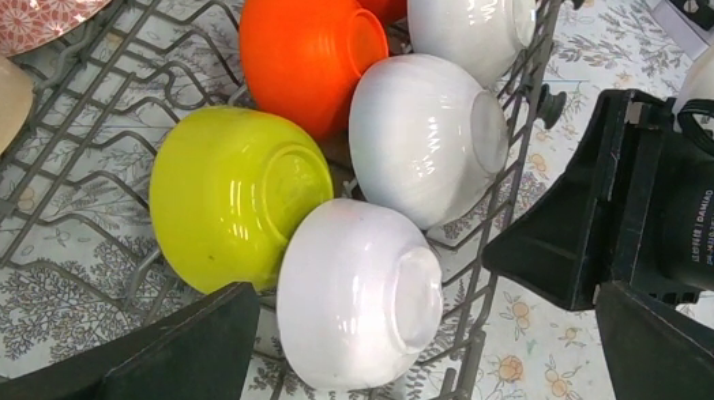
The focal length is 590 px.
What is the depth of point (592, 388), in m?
0.422
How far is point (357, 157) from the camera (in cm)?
34.7
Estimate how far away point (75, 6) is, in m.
0.325
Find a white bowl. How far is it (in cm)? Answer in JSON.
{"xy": [357, 294], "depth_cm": 28.4}
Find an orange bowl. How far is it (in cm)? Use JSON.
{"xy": [314, 40], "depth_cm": 34.8}
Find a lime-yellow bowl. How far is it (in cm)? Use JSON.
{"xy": [241, 178], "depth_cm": 29.7}
